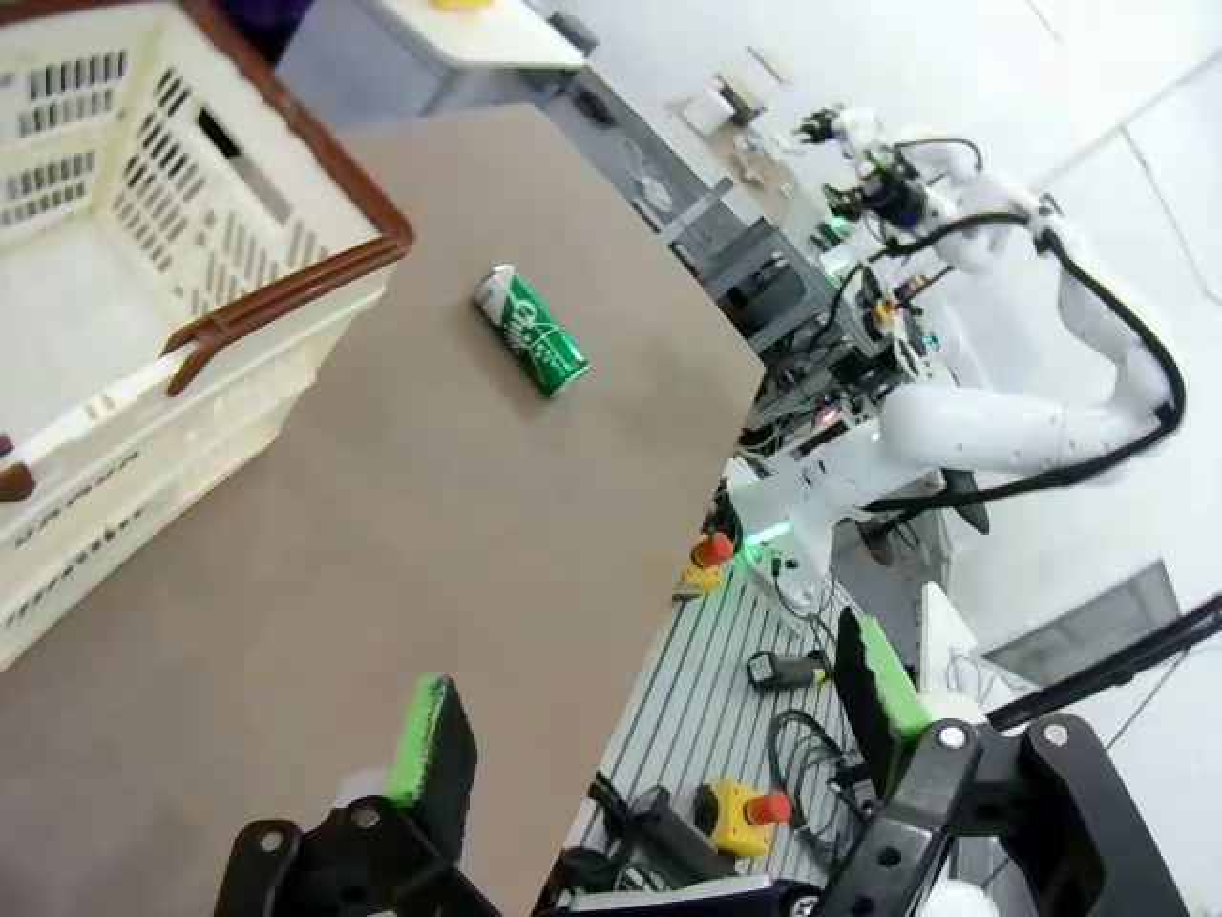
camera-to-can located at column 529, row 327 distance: 65cm
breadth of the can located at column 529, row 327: 5cm
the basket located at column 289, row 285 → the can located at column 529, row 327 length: 40cm
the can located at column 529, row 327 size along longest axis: 13cm
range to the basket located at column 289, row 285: 26cm
